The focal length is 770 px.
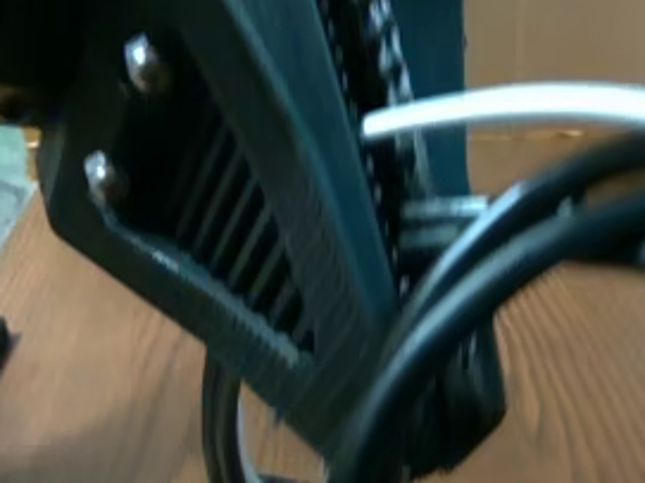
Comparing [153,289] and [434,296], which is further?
[153,289]

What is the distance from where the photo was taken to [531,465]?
0.479 metres

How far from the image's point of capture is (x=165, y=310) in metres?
0.118

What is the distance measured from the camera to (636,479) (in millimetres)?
464

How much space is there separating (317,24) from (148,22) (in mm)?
24

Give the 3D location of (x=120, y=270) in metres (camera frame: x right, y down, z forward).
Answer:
(-0.033, 0.005, 0.124)

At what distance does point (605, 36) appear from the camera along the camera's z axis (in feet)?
2.986

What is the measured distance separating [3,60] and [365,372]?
0.079 metres

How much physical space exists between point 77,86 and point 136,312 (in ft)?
1.813

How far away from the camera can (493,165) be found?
91.1cm

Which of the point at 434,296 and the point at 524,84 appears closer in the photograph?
the point at 434,296

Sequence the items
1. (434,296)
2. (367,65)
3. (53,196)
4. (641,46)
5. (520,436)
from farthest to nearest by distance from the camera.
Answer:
(641,46) > (520,436) > (53,196) > (367,65) > (434,296)

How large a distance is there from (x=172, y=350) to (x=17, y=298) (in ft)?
0.593

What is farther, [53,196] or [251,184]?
[53,196]

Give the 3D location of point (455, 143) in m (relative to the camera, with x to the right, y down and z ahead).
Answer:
(0.018, -0.013, 0.106)

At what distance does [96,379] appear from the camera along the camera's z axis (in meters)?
0.574

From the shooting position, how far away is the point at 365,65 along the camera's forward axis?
0.111 meters

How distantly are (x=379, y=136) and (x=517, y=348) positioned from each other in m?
0.510

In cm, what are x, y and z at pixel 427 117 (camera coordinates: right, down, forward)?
(1.3, -1.6, 10.1)

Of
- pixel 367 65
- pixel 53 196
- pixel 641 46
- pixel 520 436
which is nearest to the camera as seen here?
pixel 367 65

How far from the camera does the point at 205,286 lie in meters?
0.112

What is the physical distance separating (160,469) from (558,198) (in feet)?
1.477

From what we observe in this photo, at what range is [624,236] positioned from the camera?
7.9 centimetres
